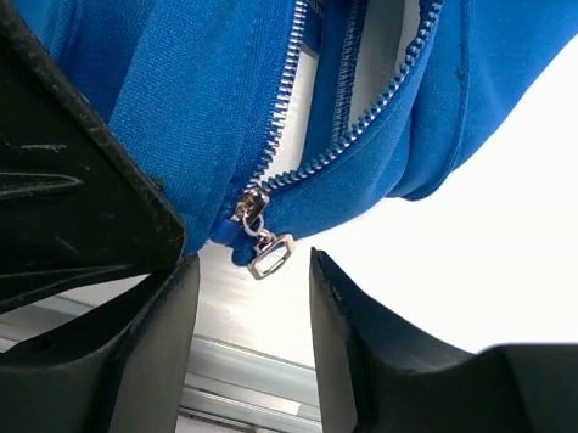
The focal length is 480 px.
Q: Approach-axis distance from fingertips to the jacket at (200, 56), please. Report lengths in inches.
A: 0.7 in
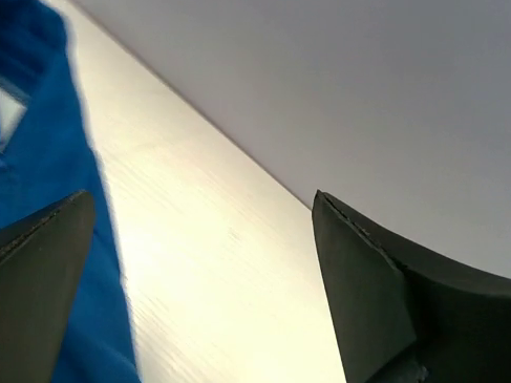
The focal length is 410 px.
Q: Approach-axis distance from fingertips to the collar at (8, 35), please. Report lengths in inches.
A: 7.0 in
